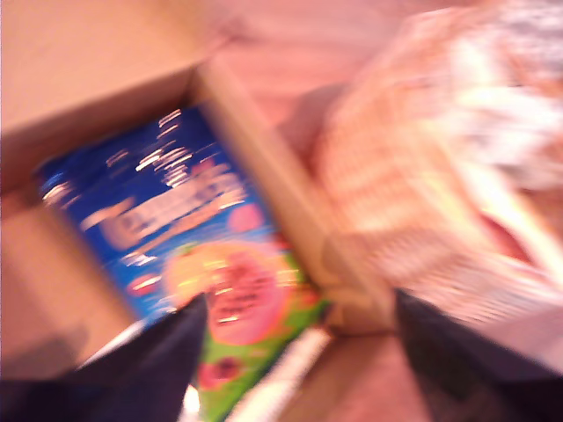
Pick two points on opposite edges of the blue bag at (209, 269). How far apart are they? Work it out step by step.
Actual size ≈ 16.3 cm
Edge pixels: (112, 137), (276, 361)
Apparent size = √((276 - 112)² + (361 - 137)²) = 278 px
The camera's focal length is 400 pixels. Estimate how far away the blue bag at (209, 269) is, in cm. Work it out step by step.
Depth = focal length × actual size / apparent size = 400 × 16.3 / 278 = 23.5 cm
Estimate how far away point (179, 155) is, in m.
0.244
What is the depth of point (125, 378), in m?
0.081
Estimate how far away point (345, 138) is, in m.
0.279
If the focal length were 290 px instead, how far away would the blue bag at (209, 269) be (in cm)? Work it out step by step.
Depth = focal length × actual size / apparent size = 290 × 16.3 / 278 = 17.0 cm
